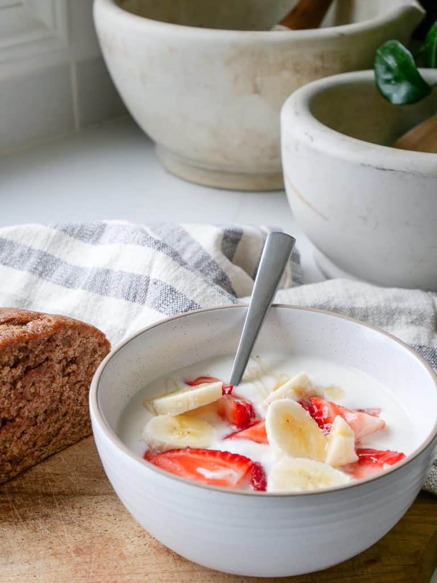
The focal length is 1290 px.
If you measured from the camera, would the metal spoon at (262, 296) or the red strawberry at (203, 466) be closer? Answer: the red strawberry
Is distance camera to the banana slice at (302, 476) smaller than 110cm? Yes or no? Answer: yes
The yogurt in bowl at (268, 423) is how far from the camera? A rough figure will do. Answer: approx. 53cm
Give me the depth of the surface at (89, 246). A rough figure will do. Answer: approx. 77cm
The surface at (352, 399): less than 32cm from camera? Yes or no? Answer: no
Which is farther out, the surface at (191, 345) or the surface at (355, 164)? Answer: the surface at (355, 164)
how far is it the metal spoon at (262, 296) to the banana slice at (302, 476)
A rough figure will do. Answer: approx. 12cm
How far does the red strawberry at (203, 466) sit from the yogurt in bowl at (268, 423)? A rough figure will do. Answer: approx. 3cm
